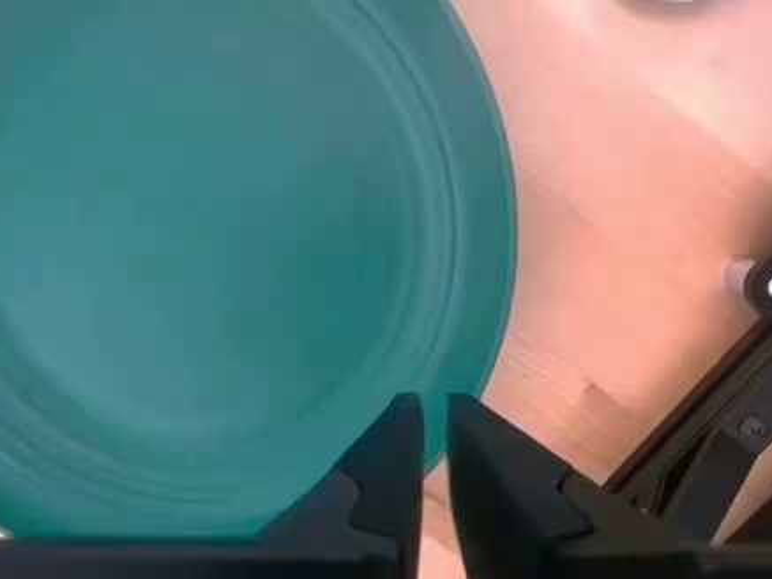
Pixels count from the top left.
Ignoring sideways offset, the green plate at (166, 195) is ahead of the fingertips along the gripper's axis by 5 inches.
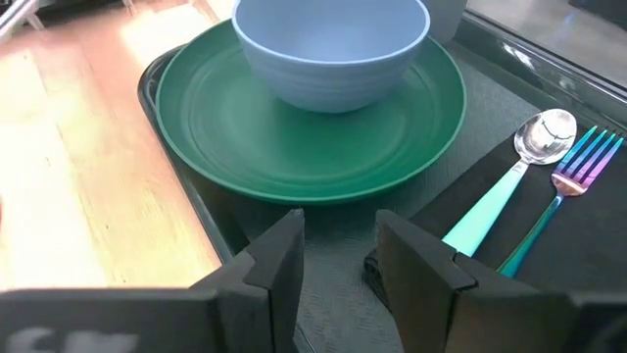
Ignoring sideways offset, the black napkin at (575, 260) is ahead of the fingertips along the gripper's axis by 3 inches.
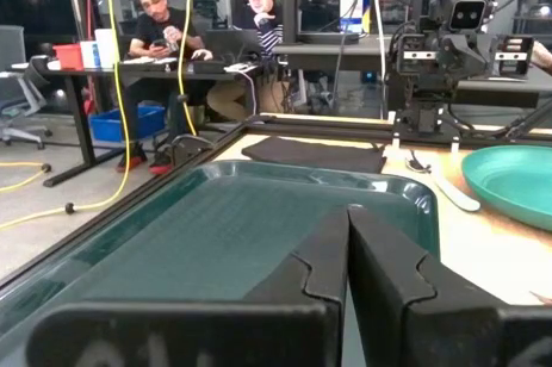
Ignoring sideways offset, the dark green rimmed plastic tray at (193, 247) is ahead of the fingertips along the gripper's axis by 11 inches.
